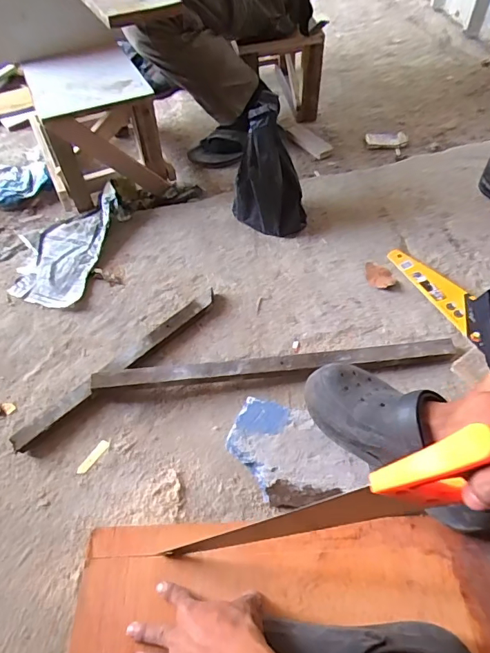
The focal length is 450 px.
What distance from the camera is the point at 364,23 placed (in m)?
1.819

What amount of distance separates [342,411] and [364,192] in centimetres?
67.1

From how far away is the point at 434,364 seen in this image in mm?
758

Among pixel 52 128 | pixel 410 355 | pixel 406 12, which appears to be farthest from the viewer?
pixel 406 12

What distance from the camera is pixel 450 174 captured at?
108.8cm

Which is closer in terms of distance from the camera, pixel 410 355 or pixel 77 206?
pixel 410 355

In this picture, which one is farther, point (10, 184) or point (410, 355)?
point (10, 184)

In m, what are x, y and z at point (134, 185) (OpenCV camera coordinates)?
(-0.254, -0.324, 1.037)

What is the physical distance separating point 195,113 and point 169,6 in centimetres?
68.0

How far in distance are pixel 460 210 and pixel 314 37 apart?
1.882 ft

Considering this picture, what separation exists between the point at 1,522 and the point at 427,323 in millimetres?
753

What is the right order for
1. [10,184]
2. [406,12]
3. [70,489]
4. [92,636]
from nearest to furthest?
1. [92,636]
2. [70,489]
3. [10,184]
4. [406,12]

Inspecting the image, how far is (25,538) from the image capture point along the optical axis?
628mm

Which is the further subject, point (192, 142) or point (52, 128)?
point (192, 142)

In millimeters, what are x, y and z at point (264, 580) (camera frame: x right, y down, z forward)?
(22, 288, 513)

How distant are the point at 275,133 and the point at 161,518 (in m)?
0.676

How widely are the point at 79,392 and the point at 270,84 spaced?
1177 millimetres

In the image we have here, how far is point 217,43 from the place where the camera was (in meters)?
0.957

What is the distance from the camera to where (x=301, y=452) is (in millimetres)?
614

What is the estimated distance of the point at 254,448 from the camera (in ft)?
2.030

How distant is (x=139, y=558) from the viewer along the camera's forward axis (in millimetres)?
528

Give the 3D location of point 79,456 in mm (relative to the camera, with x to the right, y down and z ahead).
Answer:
(-257, 201, 700)

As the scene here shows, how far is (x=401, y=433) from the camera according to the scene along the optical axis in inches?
21.03
